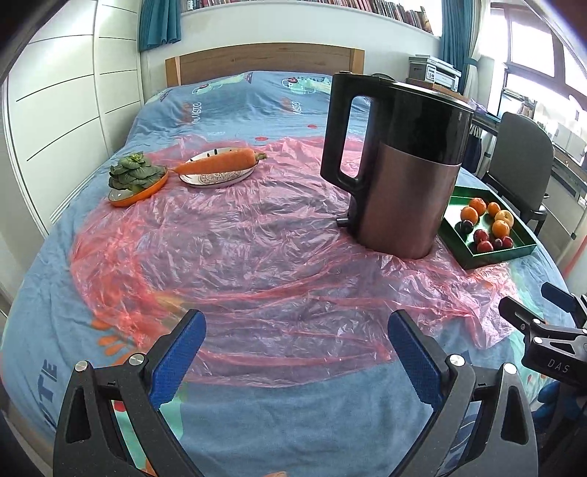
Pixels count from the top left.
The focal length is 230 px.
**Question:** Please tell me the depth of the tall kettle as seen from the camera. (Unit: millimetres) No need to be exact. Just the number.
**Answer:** 223

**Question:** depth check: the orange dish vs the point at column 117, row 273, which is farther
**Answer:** orange dish

